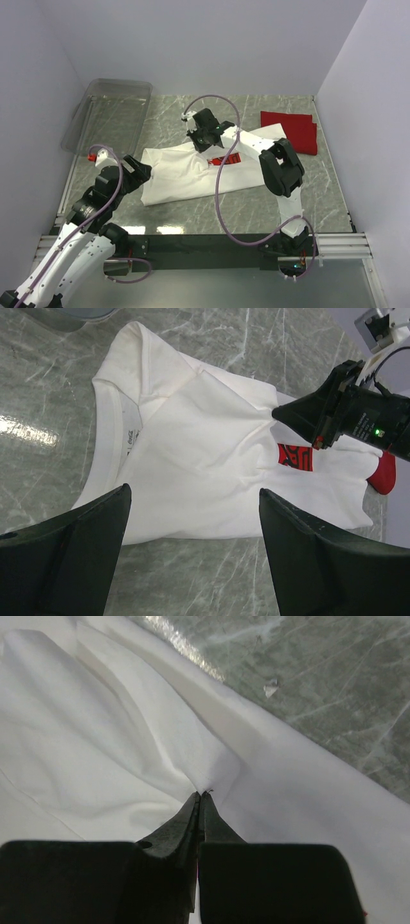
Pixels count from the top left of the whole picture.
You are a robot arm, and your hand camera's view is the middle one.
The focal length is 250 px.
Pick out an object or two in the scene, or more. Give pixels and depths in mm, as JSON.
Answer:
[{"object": "shirt", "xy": [192, 449], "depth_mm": 355}]

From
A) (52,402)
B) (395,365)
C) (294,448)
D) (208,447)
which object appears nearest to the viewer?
(52,402)

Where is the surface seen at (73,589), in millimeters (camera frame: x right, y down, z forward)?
(-46, 44, 86)

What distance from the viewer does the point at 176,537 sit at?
0.319 m

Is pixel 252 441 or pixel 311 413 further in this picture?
pixel 252 441

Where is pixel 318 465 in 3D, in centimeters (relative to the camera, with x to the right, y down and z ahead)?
(24.4, 0.4, 53.1)

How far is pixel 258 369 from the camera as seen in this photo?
0.446 m

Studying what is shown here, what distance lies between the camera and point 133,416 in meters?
0.309

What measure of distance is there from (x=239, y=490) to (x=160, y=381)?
19.7 centimetres

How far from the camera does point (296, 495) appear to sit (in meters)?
0.481

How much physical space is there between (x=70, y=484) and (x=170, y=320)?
0.257 meters

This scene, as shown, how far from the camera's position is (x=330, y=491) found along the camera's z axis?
1.804ft

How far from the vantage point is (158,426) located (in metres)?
0.327

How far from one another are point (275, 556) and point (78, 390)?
0.873ft

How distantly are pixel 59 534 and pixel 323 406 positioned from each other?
31.5 cm

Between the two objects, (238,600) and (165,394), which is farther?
(238,600)

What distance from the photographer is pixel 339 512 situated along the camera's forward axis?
567 mm

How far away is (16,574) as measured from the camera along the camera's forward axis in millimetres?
60
